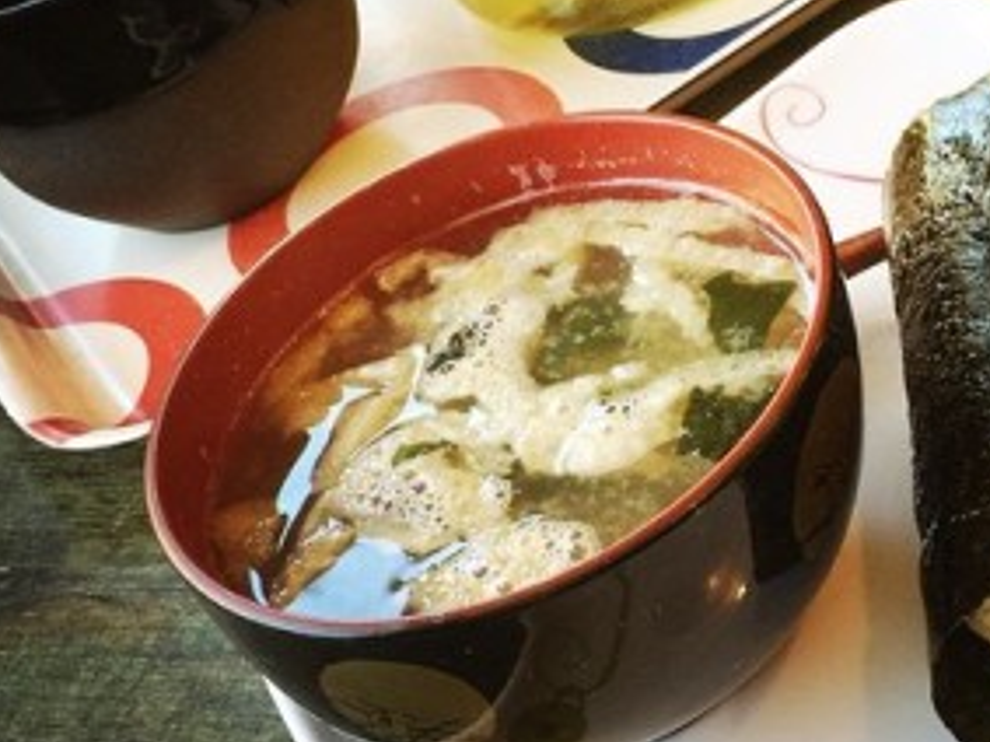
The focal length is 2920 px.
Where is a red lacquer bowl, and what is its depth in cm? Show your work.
Location: (603, 607)
Endpoints: (267, 677), (841, 278)
Apparent size = √((841 - 267)² + (677 - 278)²) = 699 px
True size ≈ 10.7 cm
Depth = focal length · true size / apparent size = 2920 · 10.7 / 699 = 44.7 cm
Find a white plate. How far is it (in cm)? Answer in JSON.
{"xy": [865, 729], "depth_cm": 46.8}
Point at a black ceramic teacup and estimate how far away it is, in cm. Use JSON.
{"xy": [138, 15], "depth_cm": 57.9}
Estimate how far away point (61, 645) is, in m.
0.527
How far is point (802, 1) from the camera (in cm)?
62.6
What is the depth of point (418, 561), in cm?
46.5
